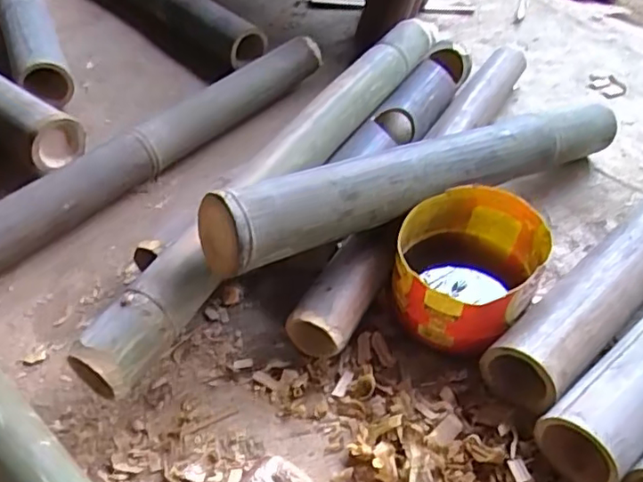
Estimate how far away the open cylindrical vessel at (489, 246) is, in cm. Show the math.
Opposite edges: (471, 184), (471, 353)
Actual span: about 17.5 cm
Apparent span = 353 - 184 = 169 px
Focal length: about 610 px
Depth = focal length * actual span / apparent span = 610 * 17.5 / 169 = 63.2 cm
